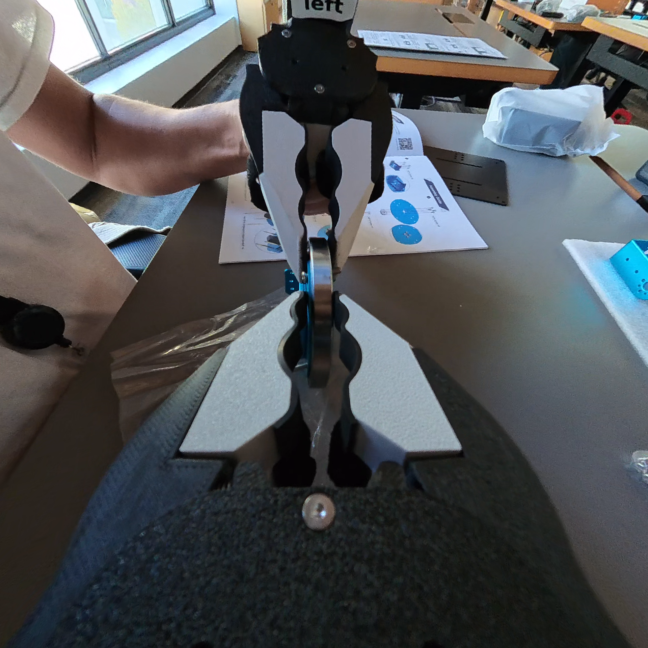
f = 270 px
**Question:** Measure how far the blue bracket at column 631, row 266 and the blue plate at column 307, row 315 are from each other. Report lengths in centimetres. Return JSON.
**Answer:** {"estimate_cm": 33.8}

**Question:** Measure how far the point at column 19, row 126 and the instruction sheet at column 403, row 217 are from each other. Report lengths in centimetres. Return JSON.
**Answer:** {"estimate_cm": 38.1}

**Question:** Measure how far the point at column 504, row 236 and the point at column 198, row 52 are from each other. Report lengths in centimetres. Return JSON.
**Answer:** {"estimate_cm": 373.4}

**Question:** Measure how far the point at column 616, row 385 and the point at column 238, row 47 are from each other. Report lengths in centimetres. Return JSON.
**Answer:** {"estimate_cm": 540.9}

